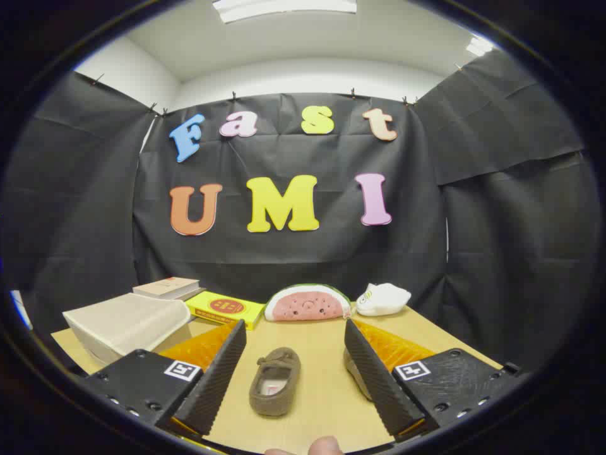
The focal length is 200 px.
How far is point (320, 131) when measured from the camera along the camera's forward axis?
1021mm

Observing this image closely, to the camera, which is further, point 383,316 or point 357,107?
point 357,107

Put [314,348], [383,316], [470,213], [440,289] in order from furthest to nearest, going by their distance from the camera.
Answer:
[440,289], [470,213], [383,316], [314,348]

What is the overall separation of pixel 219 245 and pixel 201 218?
7.95 inches

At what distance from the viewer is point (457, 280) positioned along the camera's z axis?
2.606ft

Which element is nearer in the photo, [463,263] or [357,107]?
[463,263]

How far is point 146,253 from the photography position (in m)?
0.970

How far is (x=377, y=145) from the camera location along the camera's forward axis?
1.011 m

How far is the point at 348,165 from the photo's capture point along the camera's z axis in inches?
39.71

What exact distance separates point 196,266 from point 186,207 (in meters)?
0.380

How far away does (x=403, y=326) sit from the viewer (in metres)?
0.529

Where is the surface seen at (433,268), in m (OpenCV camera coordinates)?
(0.704, 0.253, 0.912)

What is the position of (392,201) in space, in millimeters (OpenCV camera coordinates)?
(464, -158, 981)

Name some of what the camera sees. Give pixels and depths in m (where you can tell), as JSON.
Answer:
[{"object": "storage box", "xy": [123, 323]}, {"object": "white plush", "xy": [383, 299], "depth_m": 0.622}, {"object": "brown shoe", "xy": [275, 381], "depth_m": 0.269}, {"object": "table", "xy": [322, 395]}, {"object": "watermelon plush", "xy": [307, 303], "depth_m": 0.637}, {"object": "yellow box", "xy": [225, 308], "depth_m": 0.623}]

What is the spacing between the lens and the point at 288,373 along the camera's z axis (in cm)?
28.8

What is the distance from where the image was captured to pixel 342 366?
35.1 cm

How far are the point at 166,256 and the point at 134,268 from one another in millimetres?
304

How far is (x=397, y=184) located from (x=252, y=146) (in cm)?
82.2
